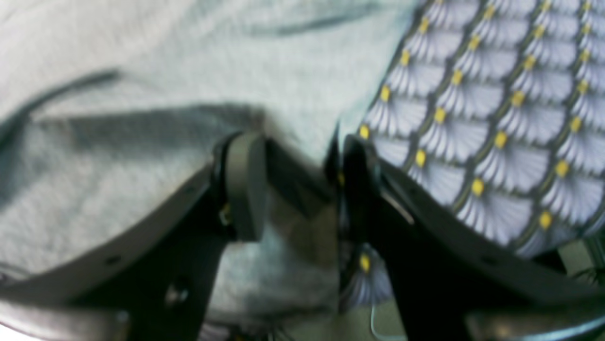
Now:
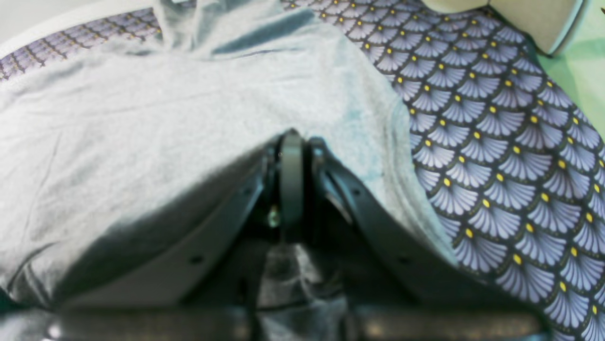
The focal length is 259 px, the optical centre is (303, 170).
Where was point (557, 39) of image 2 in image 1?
out of view
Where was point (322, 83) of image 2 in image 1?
out of view
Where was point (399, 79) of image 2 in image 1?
out of view
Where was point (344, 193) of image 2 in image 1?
on the gripper
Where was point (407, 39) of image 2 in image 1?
out of view
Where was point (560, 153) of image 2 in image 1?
out of view
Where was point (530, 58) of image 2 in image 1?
out of view
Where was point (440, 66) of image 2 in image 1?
out of view
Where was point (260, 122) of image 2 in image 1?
out of view
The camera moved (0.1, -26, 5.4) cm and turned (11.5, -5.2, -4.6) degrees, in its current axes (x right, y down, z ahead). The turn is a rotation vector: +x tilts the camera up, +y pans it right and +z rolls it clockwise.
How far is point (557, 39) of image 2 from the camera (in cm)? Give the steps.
In image 1: out of view, so can't triangulate
Depth by eye ≈ 24.8 cm
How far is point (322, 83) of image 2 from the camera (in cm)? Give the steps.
In image 1: out of view, so can't triangulate
Depth by eye ≈ 27.4 cm
